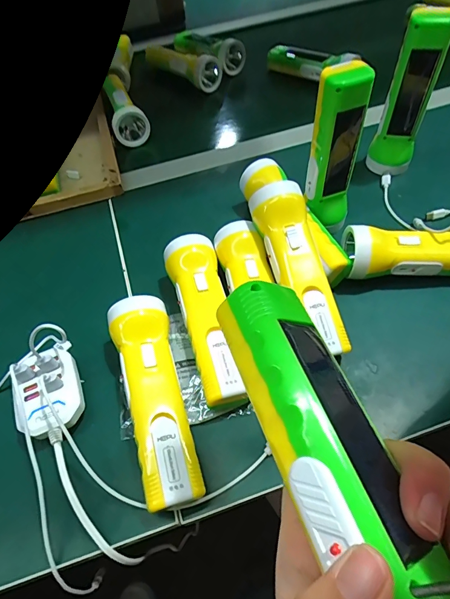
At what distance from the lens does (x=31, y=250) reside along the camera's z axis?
47.3cm

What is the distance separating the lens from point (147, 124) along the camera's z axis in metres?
0.555

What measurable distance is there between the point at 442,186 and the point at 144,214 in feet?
1.206

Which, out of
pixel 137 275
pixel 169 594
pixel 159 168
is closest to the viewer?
pixel 137 275

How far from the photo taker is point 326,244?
1.203 ft

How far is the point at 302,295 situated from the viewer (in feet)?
1.089

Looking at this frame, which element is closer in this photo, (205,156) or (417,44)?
(417,44)

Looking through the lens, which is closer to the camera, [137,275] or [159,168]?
[137,275]

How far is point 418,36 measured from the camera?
1.196 ft

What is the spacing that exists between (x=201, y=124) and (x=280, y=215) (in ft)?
1.478

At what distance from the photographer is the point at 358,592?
0.345 ft

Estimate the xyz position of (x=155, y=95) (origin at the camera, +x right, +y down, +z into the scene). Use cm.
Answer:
(-13.0, -38.3, 70.4)

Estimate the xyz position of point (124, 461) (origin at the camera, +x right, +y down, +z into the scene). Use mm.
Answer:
(-84, 135, 312)

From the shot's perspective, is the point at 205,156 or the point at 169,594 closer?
the point at 205,156

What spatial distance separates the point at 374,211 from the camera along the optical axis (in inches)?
17.91

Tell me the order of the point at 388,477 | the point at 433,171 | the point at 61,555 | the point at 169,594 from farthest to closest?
the point at 169,594, the point at 433,171, the point at 61,555, the point at 388,477

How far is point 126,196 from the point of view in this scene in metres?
0.504

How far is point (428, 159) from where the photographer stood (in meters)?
0.475

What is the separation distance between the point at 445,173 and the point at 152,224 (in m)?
0.369

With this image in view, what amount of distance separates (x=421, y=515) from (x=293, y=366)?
2.49 inches

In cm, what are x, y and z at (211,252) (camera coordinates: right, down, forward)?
(-1.3, -4.8, 38.1)

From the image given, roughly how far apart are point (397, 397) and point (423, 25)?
34.7cm

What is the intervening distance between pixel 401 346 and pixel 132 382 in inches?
9.51
